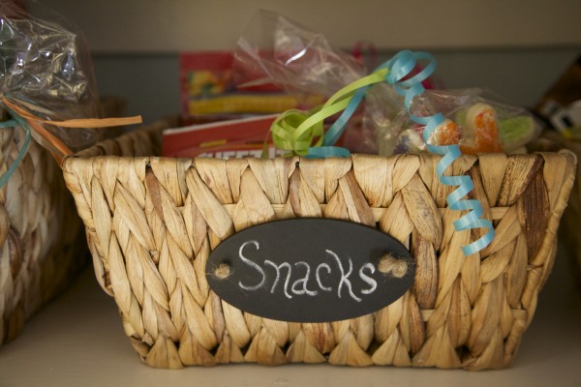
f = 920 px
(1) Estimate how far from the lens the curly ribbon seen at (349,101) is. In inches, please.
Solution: approximately 21.6 in
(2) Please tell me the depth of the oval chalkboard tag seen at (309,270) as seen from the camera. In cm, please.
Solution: approximately 49.9 cm
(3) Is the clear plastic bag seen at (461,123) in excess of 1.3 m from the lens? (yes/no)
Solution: no
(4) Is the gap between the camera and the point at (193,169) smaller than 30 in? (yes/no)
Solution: yes
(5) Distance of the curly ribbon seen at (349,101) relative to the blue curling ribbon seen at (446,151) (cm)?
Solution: approximately 9.1 cm
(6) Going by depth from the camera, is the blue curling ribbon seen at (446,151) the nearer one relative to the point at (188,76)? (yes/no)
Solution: yes
